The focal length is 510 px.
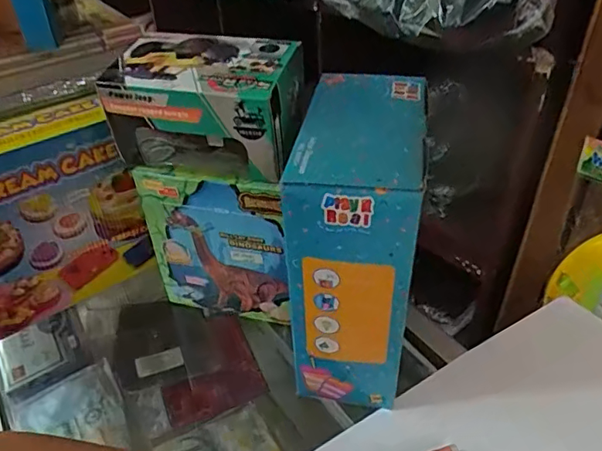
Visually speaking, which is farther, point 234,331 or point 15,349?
point 234,331

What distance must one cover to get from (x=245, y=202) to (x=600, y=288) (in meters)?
0.411

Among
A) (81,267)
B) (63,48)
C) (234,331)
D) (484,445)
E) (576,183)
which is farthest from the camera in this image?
(234,331)

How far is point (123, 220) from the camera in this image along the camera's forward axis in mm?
497

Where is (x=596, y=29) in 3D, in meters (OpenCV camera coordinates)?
(0.274, -0.182, 0.482)

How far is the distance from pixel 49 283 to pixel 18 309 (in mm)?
35

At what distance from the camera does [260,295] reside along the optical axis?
0.472 meters

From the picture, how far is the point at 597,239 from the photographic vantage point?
0.556 metres

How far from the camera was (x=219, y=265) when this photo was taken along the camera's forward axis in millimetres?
463

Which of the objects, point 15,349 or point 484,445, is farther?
point 15,349

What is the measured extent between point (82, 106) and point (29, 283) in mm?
169

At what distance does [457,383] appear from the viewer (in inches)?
16.97

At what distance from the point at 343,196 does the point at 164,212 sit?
0.668 feet

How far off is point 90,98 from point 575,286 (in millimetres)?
548

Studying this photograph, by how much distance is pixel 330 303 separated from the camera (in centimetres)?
34.8

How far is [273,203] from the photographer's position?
1.313 feet

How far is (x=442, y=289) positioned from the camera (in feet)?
3.328

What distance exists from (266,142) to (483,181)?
0.532 m

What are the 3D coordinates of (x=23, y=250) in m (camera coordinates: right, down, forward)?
(-0.244, 0.022, 0.447)

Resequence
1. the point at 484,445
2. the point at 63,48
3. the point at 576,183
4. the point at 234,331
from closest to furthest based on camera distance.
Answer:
the point at 484,445, the point at 63,48, the point at 576,183, the point at 234,331

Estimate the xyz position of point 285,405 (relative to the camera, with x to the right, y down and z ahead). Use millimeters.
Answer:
(-25, 286, 815)

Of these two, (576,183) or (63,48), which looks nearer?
(63,48)

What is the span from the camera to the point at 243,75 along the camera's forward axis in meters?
0.357
